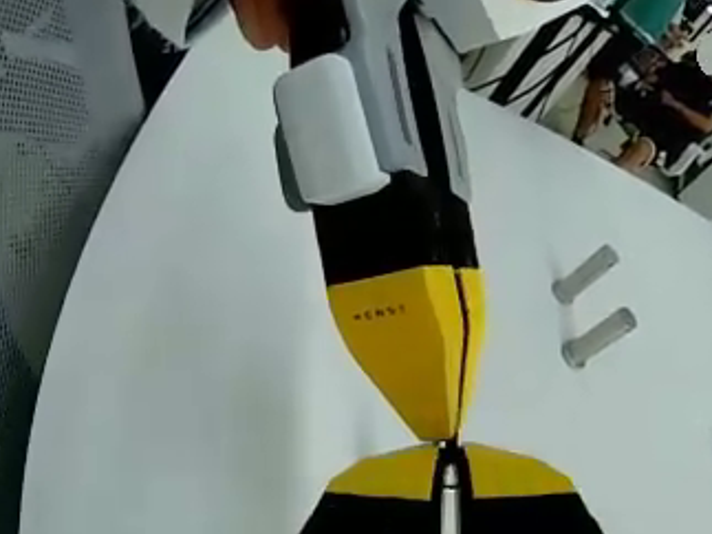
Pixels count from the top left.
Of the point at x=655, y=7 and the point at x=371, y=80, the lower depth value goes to the point at x=371, y=80.
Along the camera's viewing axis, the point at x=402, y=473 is ten centimetres out.
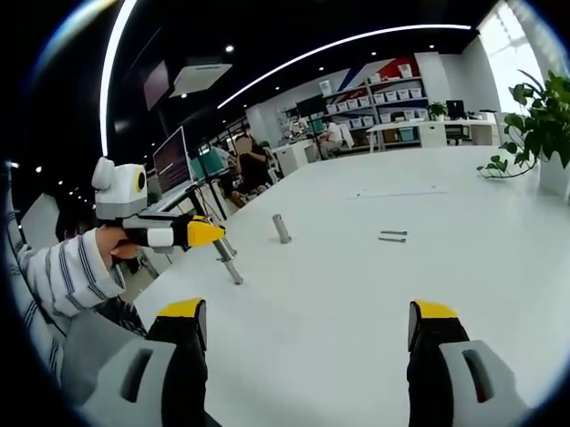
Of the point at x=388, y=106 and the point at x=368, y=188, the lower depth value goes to the point at x=368, y=188.
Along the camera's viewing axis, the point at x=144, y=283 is two hundred fifteen centimetres out.
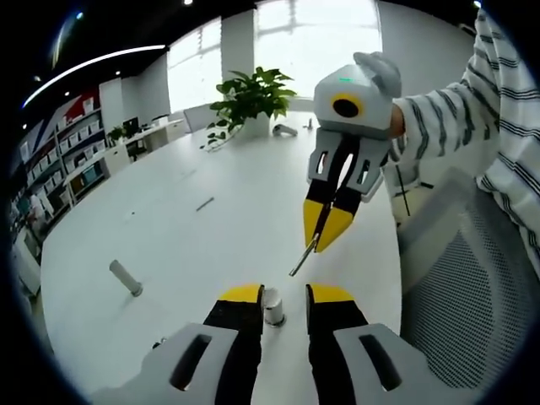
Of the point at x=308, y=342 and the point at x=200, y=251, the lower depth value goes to the point at x=308, y=342.
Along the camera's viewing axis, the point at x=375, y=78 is eleven centimetres out.
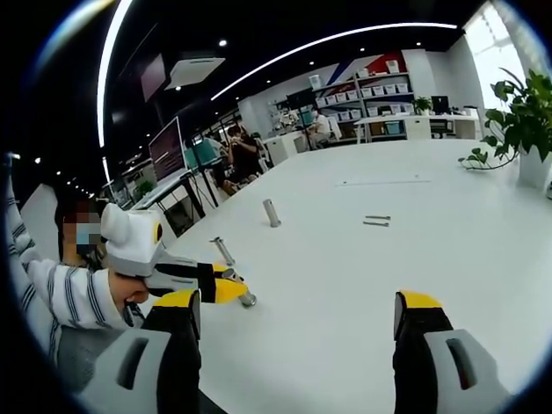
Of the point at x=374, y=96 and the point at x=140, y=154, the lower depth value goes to the point at x=374, y=96.
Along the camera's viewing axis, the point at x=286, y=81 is four hundred eighty-eight centimetres out.
